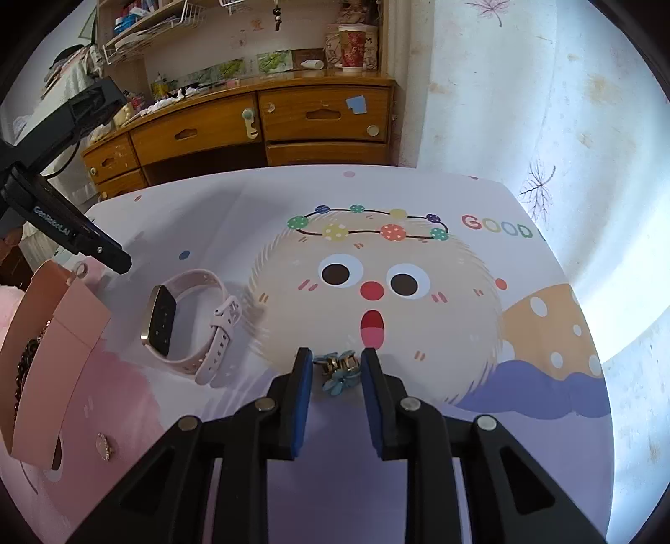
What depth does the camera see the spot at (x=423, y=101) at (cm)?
28.7cm

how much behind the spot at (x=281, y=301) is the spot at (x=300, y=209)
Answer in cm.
5.8cm

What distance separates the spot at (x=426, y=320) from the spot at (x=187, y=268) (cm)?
17.7cm

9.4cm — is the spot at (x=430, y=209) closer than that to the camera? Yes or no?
no

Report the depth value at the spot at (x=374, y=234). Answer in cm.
19.2cm

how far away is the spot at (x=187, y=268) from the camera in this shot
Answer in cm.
17.7cm

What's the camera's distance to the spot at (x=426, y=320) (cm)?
14.5cm

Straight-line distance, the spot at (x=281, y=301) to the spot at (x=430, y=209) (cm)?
15.5cm

